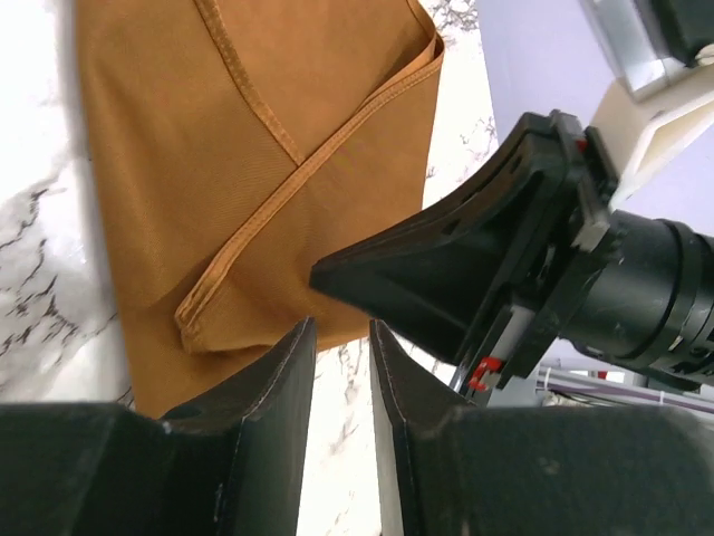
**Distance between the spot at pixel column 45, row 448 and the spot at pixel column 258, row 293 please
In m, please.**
about 0.184m

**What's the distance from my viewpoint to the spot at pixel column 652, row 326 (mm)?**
about 156mm

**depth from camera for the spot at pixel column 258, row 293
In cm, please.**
about 21.4cm

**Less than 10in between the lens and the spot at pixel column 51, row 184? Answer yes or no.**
yes

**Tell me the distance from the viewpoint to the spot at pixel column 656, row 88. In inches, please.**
about 4.9in

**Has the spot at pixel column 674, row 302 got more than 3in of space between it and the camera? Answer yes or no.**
yes

